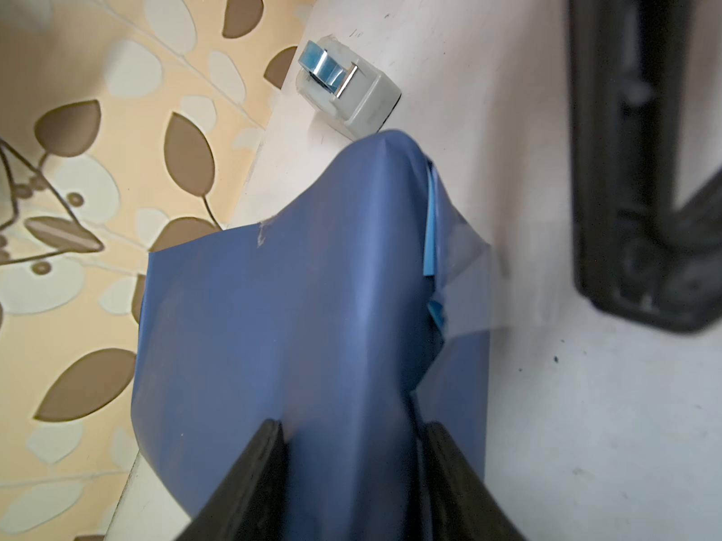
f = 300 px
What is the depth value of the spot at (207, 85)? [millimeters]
484 millimeters

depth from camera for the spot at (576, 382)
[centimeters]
11.0 centimeters

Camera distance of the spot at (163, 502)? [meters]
0.310 meters

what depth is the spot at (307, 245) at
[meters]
0.118 meters

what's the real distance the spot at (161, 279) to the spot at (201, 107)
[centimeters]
38.7 centimeters

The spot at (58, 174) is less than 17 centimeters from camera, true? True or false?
false

